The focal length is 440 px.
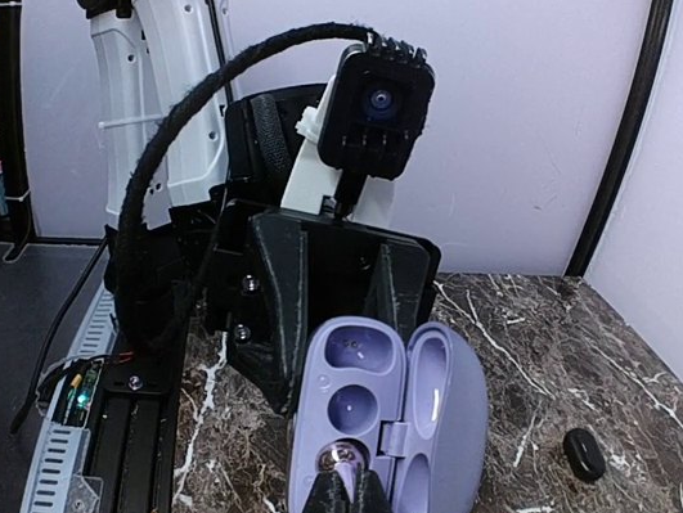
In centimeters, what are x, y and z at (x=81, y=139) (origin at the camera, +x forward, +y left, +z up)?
(54.2, 37.1, 16.9)

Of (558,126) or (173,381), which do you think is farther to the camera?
(558,126)

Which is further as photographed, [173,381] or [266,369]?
[173,381]

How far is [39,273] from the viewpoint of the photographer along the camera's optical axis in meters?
0.511

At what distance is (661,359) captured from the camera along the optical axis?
57.5 centimetres

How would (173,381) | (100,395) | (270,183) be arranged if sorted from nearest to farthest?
1. (270,183)
2. (100,395)
3. (173,381)

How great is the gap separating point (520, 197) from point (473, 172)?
115 millimetres

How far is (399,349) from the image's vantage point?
0.374 ft

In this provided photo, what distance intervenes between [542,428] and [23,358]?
0.574 meters

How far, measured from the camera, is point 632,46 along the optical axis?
0.630m

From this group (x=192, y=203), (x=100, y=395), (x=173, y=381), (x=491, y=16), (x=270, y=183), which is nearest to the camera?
(x=270, y=183)

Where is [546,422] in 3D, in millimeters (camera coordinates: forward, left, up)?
(440, -232, -187)

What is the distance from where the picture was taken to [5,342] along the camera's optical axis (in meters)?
0.392

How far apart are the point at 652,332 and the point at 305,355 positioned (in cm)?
76.9

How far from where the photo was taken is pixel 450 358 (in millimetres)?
99

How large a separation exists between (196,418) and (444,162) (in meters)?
0.522

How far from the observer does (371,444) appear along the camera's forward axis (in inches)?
4.10

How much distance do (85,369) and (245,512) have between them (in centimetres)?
22.5

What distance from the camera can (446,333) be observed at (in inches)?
4.02

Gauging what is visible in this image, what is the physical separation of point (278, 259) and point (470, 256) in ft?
2.250

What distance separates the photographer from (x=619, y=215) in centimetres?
73.8

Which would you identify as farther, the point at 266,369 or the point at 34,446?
the point at 34,446

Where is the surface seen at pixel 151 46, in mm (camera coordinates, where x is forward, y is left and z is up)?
(271, 136, 150)
